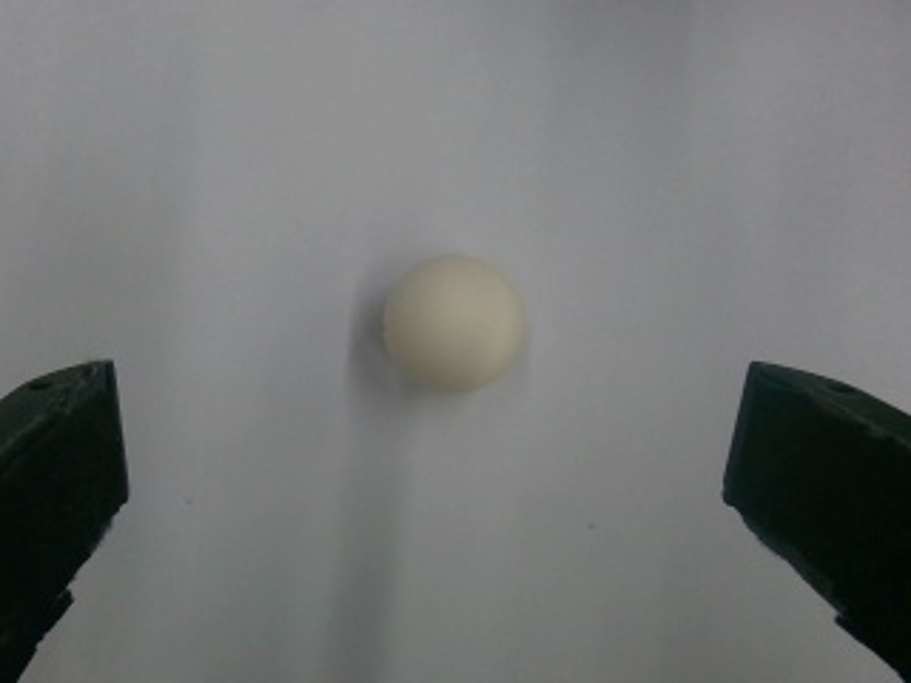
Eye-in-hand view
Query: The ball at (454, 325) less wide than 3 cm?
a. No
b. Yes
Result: a
